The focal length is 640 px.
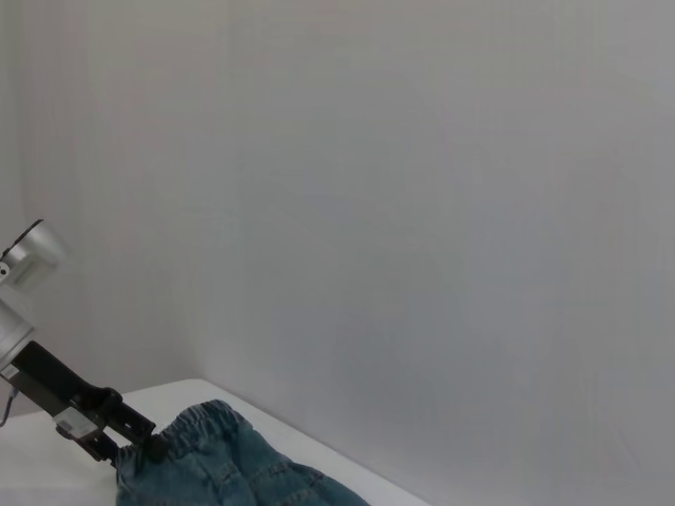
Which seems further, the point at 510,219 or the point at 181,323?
the point at 181,323

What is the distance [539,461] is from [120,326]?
720mm

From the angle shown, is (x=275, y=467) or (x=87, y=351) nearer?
(x=275, y=467)

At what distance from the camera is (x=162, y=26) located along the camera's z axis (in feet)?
2.649

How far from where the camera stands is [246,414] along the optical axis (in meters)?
0.773

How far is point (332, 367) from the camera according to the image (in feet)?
2.167

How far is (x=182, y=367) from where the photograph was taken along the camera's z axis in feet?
2.919

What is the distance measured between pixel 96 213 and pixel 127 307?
0.525ft

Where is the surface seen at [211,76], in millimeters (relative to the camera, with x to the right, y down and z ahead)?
(-155, -208, 749)

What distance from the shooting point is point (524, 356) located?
494mm

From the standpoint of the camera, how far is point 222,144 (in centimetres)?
75.2

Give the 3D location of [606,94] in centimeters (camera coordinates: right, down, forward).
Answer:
(17.3, -10.6, 42.6)

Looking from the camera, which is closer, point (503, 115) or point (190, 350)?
point (503, 115)

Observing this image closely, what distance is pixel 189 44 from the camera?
77.2 cm

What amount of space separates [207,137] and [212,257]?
148mm

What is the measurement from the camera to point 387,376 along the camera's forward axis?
0.604m

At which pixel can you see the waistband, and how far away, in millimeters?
(212, 432), 619 millimeters

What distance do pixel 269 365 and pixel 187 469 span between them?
17.9 cm
